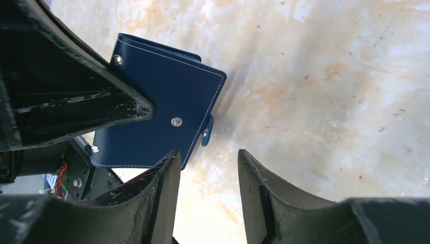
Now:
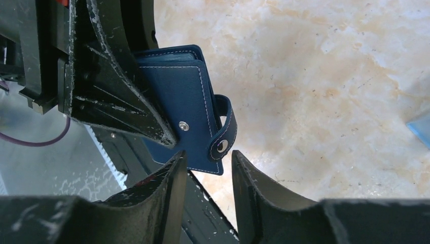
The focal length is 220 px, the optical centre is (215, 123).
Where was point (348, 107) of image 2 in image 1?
[371, 80]
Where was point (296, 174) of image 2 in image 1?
hidden
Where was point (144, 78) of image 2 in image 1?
moved
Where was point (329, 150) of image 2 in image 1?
[369, 161]
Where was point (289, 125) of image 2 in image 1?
[289, 139]
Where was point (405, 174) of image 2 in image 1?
out of view
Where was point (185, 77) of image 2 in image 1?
moved
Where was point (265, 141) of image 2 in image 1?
hidden
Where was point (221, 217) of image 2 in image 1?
out of view
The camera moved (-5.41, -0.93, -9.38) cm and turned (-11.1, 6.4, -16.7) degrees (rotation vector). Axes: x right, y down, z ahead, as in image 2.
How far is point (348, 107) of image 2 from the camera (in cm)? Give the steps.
Same point in image 1: (371, 80)
Lens distortion: small
Without the rotation = (371, 80) rotated by (11.1, -6.4, 16.7) degrees = (353, 82)
Parallax in y = 82 - 107 = -25 px
Pixels from centre = 82 - 123 = -41 px
Depth = (focal length * move down - pixels from centre * move ahead) / parallax = (220 * (-0.93) - (-41) * (-9.38)) / (-25) = (-204.6 - 384.58) / (-25) = -589.18 / (-25) = 23.6 cm
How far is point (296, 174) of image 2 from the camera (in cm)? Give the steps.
Same point in image 1: hidden, so can't triangulate
Depth by eye: about 26.6 cm
